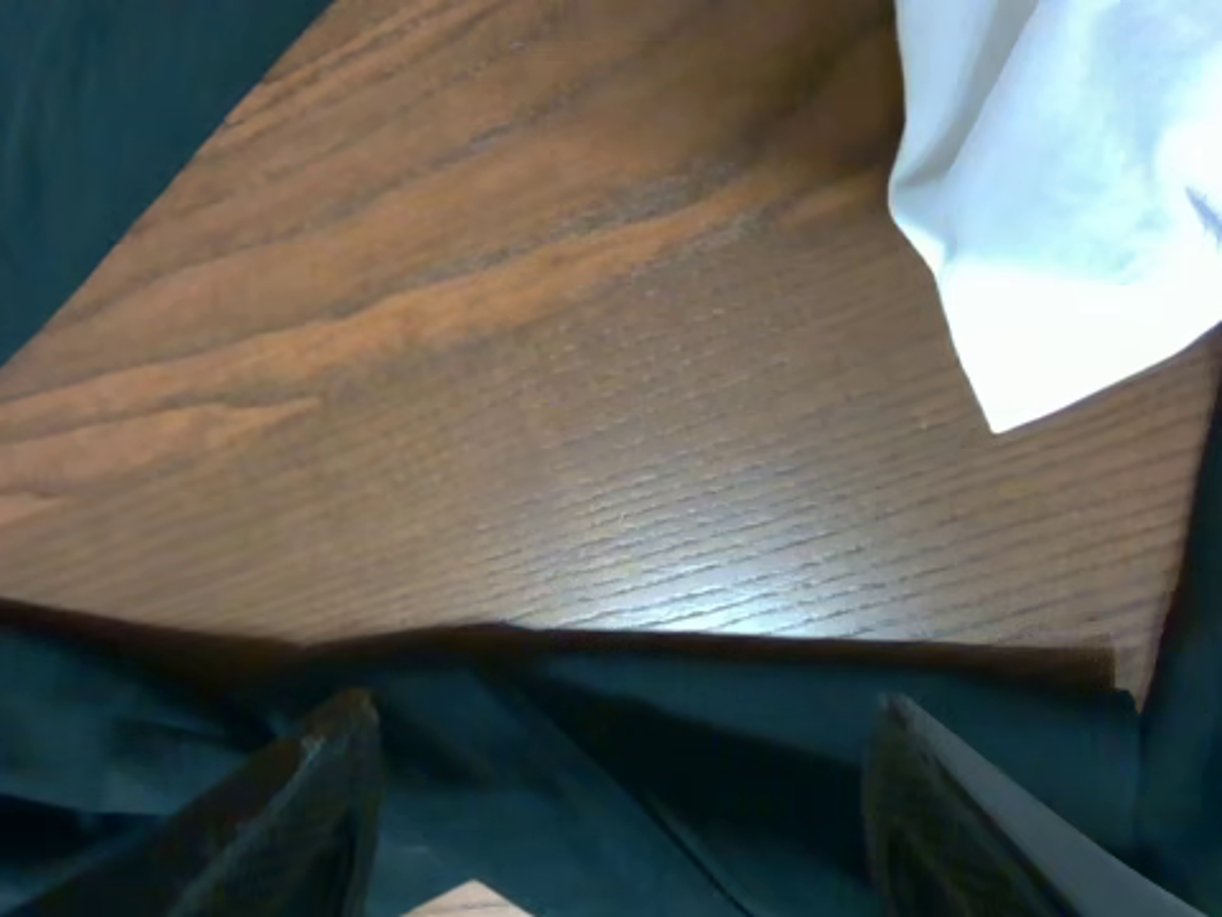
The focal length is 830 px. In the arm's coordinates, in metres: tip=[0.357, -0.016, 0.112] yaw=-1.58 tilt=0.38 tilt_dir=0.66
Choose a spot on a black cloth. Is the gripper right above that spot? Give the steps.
Black cloth: pixel (622, 780)
Where the gripper would land: (741, 531)
Error right in the picture ≈ -0.029 m
Error up in the picture ≈ -0.070 m
Picture right, in the arm's axes = (cos(yaw), sin(yaw)) = (cos(-1.58), sin(-1.58)) = (-0.009, -1.000)
Picture up, in the arm's axes = (-sin(yaw), cos(yaw)) = (1.000, -0.009)
Move = error right * picture right + error up * picture up = -0.029 * (-0.009, -1.000) + (-0.070) * (1.000, -0.009) = (-0.070, 0.030) m
New position = tip + move = (0.357, -0.016) + (-0.070, 0.030) = (0.287, 0.014) m
Length of the move = sqrt((-0.070)^2 + 0.030^2) = 0.076 m
Lined up (within 0.02 m)? 0.076 >= 0.02, so no
